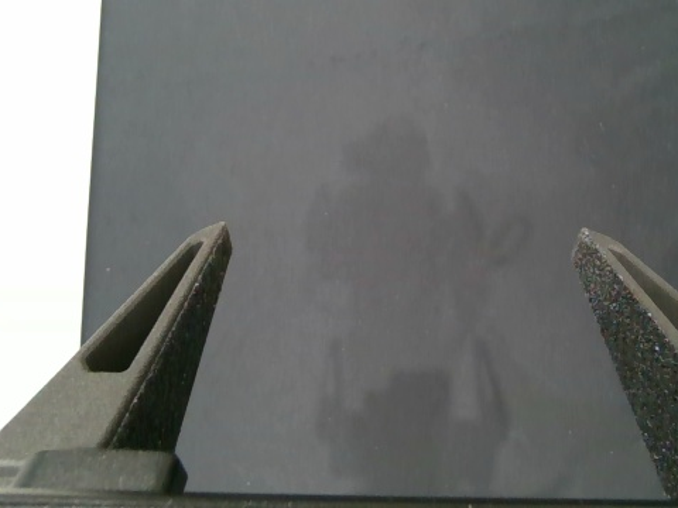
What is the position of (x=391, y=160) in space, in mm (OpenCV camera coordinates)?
(42, -74, 358)

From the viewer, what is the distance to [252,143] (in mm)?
378

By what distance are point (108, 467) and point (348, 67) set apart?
37.0 centimetres

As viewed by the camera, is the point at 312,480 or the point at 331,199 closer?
the point at 312,480

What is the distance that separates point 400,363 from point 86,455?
27.8cm

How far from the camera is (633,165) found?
32.7 cm

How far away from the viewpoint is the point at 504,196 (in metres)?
0.338

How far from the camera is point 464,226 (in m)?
0.338

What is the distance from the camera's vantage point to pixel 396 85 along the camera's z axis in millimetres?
370

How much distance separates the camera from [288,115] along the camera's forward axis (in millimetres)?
379

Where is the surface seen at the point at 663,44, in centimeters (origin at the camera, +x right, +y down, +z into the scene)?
(25.5, -16.6, 34.4)

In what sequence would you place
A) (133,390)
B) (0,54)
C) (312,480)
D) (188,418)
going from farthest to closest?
(0,54) → (188,418) → (312,480) → (133,390)

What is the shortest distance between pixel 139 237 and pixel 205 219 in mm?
56

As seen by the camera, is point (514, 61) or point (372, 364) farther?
point (514, 61)

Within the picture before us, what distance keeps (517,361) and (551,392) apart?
30 millimetres

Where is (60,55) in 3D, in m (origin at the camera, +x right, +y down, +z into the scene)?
(-0.251, -0.179, 0.424)

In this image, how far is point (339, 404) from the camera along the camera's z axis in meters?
0.326

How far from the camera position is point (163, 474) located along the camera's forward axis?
6.2cm

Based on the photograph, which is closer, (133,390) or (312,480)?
(133,390)

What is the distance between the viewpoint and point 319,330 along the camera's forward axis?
1.113 feet

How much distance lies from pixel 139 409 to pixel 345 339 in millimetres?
266

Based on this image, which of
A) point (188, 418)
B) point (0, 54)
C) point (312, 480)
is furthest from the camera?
point (0, 54)

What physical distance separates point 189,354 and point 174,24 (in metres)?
0.406
